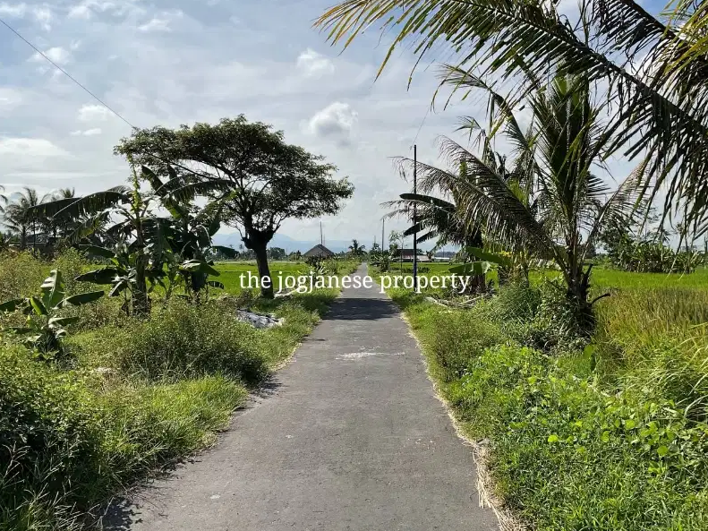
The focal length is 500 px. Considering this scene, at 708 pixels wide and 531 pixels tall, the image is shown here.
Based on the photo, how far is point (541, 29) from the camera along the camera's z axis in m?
3.53

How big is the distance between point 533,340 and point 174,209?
8172 mm

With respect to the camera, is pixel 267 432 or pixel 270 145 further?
pixel 270 145

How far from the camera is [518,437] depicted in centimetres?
384

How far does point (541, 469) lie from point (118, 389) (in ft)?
13.0

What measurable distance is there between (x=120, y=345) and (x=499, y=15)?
19.3 ft

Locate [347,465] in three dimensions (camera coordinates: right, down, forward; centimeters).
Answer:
(-5, 165, 415)

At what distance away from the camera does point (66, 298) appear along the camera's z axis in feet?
27.7

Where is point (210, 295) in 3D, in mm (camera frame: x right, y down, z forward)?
(-4286, 912, 14987)

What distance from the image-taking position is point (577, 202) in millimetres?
7771

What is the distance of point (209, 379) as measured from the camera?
6.14m

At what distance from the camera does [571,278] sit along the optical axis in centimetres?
838

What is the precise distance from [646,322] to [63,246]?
46.5ft

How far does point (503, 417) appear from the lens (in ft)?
14.4

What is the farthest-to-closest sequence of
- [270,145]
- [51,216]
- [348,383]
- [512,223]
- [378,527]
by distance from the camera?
[270,145]
[51,216]
[512,223]
[348,383]
[378,527]

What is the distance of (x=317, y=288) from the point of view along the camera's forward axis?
1029 inches

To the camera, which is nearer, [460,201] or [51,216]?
[460,201]

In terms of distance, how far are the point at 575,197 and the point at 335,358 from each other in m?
4.74

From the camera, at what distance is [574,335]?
8.07 m

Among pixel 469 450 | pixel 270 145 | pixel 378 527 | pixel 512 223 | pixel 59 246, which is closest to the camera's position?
pixel 378 527

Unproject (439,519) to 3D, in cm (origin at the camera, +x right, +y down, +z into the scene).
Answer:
(56, 166, 327)

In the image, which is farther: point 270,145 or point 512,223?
point 270,145

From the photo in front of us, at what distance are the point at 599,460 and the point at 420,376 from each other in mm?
4335
